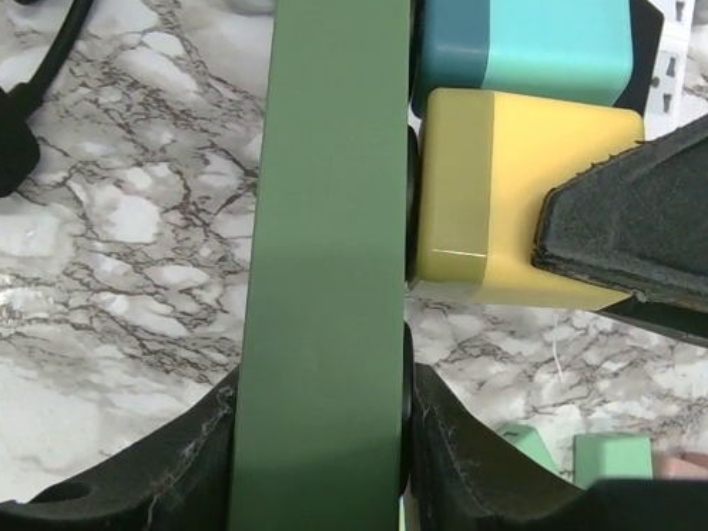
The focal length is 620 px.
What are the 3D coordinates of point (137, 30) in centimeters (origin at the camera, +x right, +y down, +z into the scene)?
(-9.6, -10.4, 27.9)

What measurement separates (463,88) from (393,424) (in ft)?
0.21

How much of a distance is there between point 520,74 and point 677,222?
4.2 centimetres

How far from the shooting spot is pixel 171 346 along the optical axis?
27.1 centimetres

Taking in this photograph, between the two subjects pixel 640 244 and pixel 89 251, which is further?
pixel 89 251

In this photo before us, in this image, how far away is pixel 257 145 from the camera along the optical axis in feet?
0.97

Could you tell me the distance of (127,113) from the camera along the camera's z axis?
0.898 ft

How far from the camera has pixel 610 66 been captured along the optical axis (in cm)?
12.5

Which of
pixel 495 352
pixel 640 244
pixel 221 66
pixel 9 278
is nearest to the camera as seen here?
pixel 640 244

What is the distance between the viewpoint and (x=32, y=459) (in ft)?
0.80

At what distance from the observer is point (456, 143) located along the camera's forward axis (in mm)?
118

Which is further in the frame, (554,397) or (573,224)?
(554,397)

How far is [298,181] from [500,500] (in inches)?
2.60

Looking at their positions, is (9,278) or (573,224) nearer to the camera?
(573,224)

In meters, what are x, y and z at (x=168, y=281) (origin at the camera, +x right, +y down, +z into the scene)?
(-0.082, 0.007, 0.274)

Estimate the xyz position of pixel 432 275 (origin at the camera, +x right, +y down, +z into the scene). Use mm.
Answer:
(15, 2, 116)

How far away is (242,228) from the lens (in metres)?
0.29

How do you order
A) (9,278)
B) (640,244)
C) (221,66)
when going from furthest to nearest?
(221,66) → (9,278) → (640,244)

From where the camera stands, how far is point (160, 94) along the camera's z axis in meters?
0.28

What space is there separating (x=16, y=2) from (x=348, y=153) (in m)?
0.22

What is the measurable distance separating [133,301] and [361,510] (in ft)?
0.65

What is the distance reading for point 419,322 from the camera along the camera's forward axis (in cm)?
32.5

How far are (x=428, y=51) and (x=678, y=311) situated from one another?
0.290 feet
